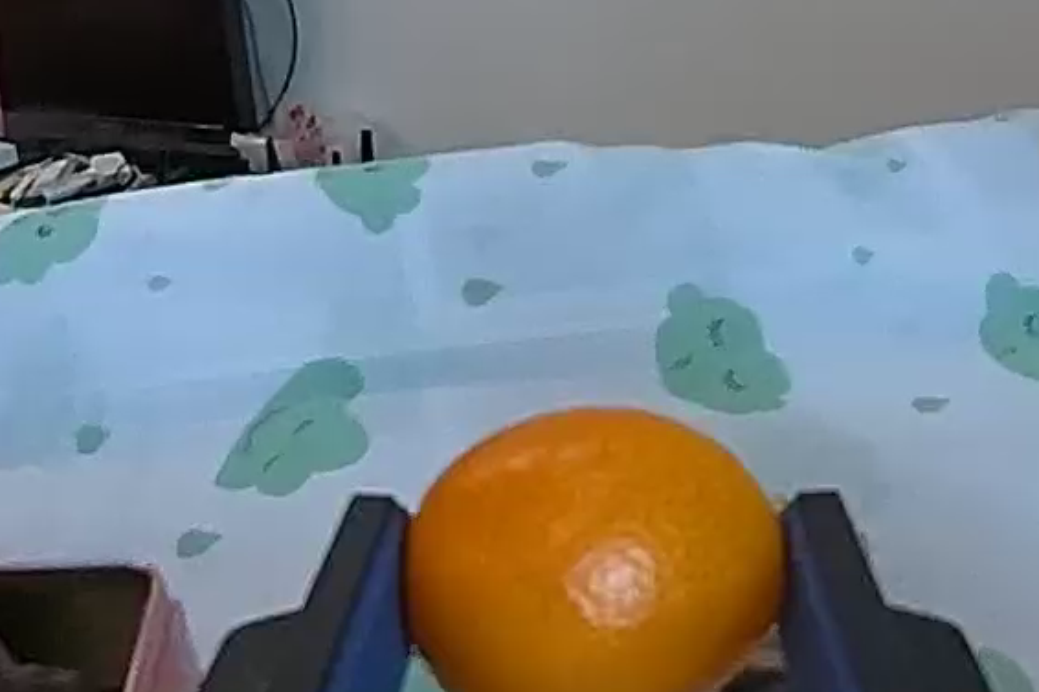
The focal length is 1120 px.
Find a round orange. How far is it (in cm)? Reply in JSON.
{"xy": [590, 571], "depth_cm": 10.1}
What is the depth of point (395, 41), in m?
1.716
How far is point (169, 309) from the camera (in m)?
0.387
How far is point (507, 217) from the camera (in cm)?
41.6
